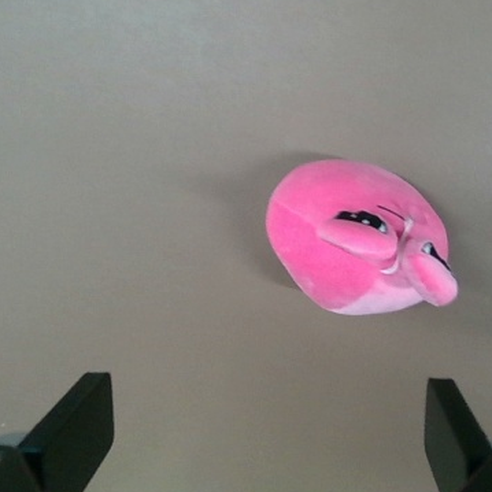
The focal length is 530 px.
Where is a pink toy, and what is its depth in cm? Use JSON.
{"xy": [361, 241], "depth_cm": 41.7}
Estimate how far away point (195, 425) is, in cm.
66.1
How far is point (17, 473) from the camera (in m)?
0.106
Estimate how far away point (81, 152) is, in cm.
59.8
